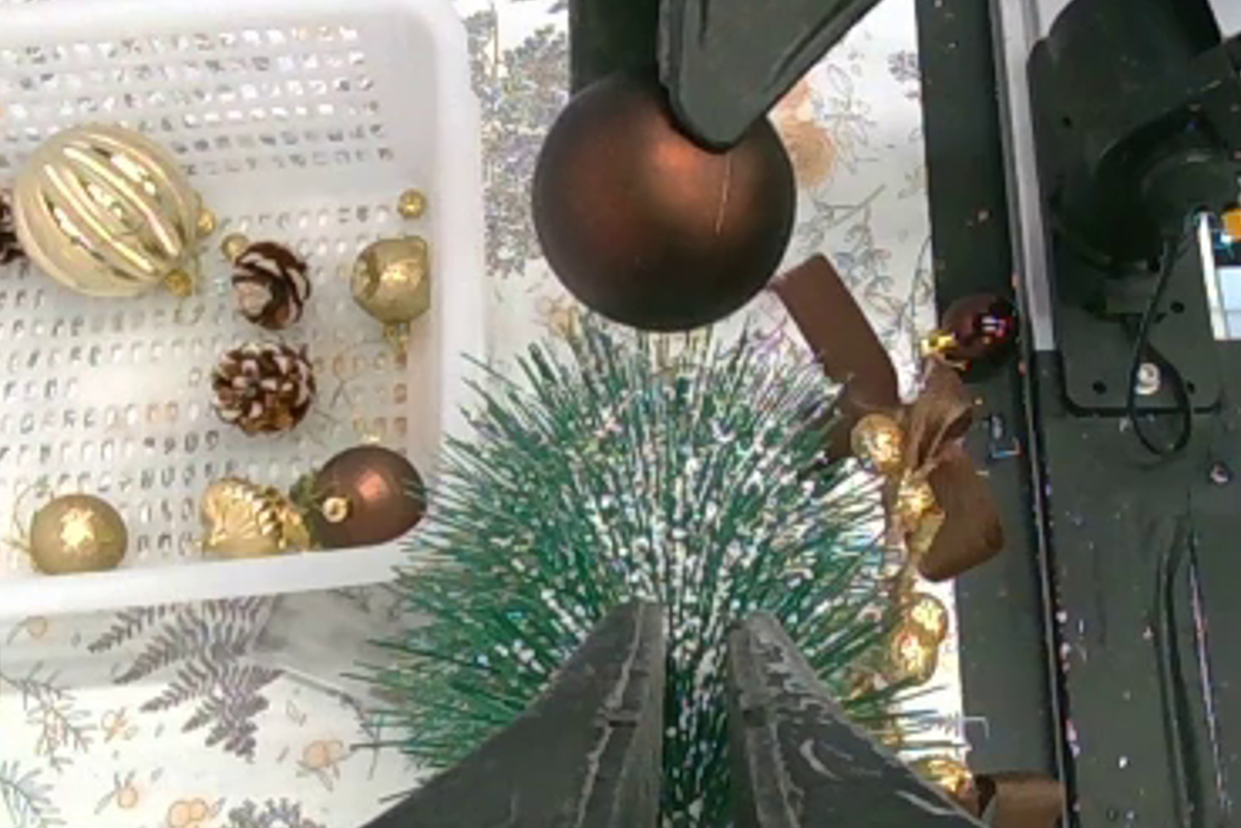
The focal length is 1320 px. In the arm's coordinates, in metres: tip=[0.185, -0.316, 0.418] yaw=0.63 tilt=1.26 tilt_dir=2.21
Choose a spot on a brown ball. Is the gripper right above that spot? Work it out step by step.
Brown ball: pixel (660, 230)
Spot straight below the gripper: (697, 692)
Gap right in the picture ≈ -0.007 m
Gap up in the picture ≈ 0.082 m
Picture right, in the arm's axes = (cos(yaw), sin(yaw)) = (cos(0.63), sin(0.63)) = (0.808, 0.589)
Picture up, in the arm's axes = (-sin(yaw), cos(yaw)) = (-0.589, 0.808)
Move = gap right * picture right + gap up * picture up = -0.007 * (0.808, 0.589) + 0.082 * (-0.589, 0.808) = (-0.054, 0.062) m
Goal = tip + move = (0.185, -0.316) + (-0.054, 0.062) = (0.131, -0.254) m
Length of the move = sqrt((-0.054)^2 + 0.062^2) = 0.082 m
Lined up (within 0.02 m)? 0.082 >= 0.02, so no
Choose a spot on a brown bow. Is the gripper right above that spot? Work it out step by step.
Brown bow: pixel (832, 324)
Spot straight below the gripper: (697, 692)
Gap right in the picture ≈ 0.034 m
Gap up in the picture ≈ 0.151 m
Picture right, in the arm's axes = (cos(yaw), sin(yaw)) = (cos(0.63), sin(0.63)) = (0.808, 0.589)
Picture up, in the arm's axes = (-sin(yaw), cos(yaw)) = (-0.589, 0.808)
Move = gap right * picture right + gap up * picture up = 0.034 * (0.808, 0.589) + 0.151 * (-0.589, 0.808) = (-0.061, 0.142) m
Goal = tip + move = (0.185, -0.316) + (-0.061, 0.142) = (0.124, -0.174) m
Length of the move = sqrt((-0.061)^2 + 0.142^2) = 0.155 m
Lined up (within 0.02 m)? 0.155 >= 0.02, so no
